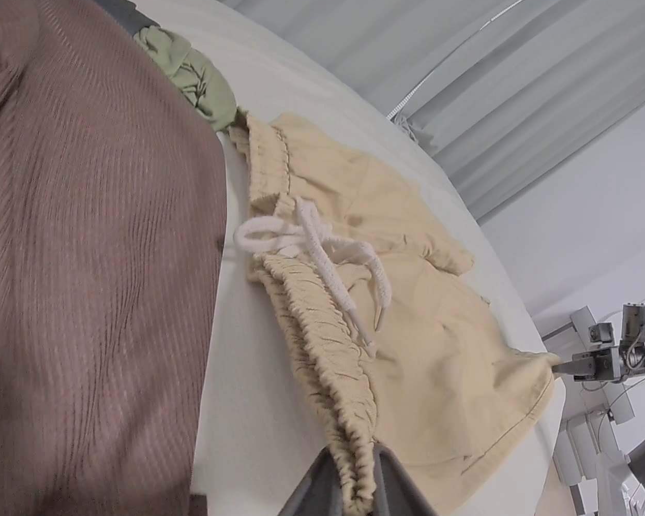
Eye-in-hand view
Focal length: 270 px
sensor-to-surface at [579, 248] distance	158.6 centimeters
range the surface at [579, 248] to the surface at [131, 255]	257.1 centimeters
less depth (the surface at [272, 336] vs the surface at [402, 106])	The surface at [272, 336]
